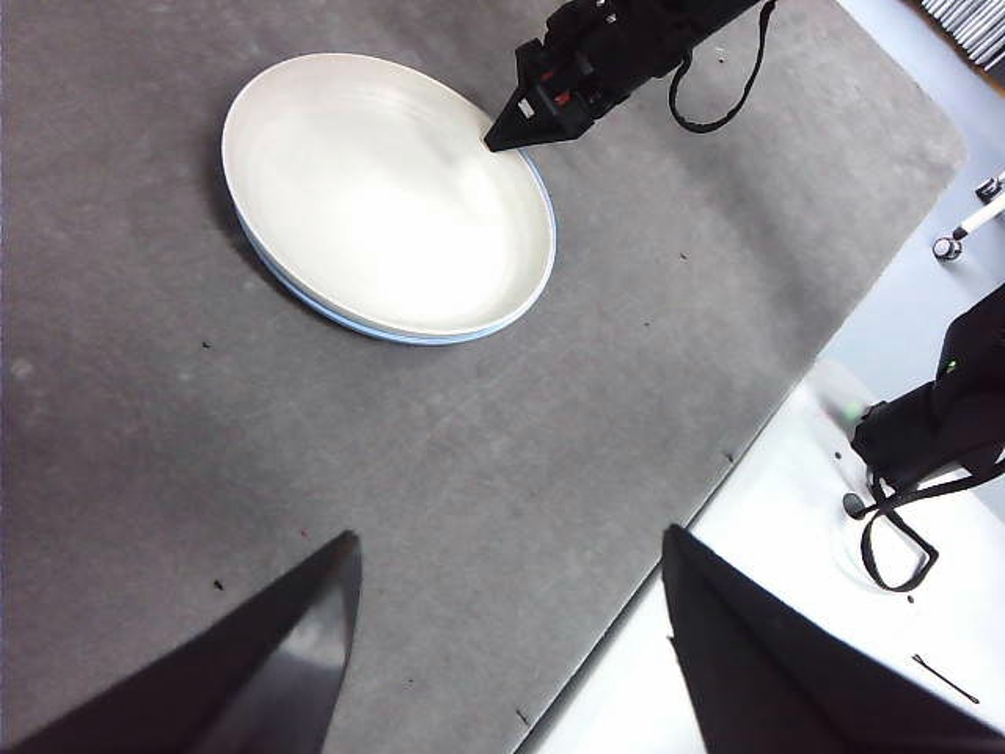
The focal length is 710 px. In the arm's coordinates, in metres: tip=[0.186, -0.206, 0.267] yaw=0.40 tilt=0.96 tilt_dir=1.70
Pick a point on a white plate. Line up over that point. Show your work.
White plate: at (413, 234)
Going straight down, the gripper lands at: (328, 716)
Error right in the image: about 0.015 m
Error up in the image: about 0.275 m
Image right, in the arm's axes = (cos(yaw), sin(yaw)) = (cos(0.40), sin(0.40)) = (0.921, 0.389)
Image up, in the arm's axes = (-sin(yaw), cos(yaw)) = (-0.389, 0.921)
Move = error right * image right + error up * image up = 0.015 * (0.921, 0.389) + 0.275 * (-0.389, 0.921) = (-0.093, 0.259) m
New position = tip + move = (0.186, -0.206) + (-0.093, 0.259) = (0.093, 0.053) m
Length of the move = sqrt((-0.093)^2 + 0.259^2) = 0.275 m
Lined up already (within 0.02 m)? 0.275 >= 0.02, so no
